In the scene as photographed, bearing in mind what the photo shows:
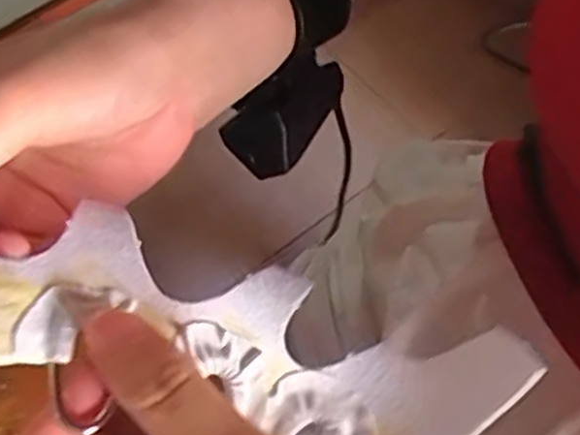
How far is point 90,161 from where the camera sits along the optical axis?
9.65 inches

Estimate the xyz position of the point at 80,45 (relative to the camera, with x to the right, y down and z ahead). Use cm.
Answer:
(-6.3, -5.2, 22.1)

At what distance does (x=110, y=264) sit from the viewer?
0.682ft

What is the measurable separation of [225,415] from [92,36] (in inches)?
4.83

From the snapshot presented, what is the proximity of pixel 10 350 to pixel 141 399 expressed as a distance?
35 millimetres

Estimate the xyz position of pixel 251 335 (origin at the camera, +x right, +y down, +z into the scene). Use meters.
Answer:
(-0.011, 0.033, 0.212)

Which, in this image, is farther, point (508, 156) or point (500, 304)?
point (508, 156)

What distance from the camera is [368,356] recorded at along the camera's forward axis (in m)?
0.220

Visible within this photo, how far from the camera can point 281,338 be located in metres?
0.216

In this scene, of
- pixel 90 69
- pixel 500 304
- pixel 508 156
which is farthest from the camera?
pixel 508 156

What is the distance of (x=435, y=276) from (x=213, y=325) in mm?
219

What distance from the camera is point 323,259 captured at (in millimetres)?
508

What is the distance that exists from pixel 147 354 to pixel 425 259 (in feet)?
0.860

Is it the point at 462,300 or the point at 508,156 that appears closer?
the point at 462,300

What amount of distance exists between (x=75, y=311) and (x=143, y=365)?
0.094ft

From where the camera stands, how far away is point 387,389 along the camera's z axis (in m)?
0.216

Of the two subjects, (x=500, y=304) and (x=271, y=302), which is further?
(x=500, y=304)

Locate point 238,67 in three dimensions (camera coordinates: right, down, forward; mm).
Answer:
(-19, -56, 277)

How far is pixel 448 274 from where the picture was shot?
400mm

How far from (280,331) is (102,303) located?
52 mm

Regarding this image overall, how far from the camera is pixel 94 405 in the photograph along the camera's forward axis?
18.3cm

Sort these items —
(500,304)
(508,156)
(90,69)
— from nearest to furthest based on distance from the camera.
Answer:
(90,69)
(500,304)
(508,156)

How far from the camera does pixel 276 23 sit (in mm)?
291
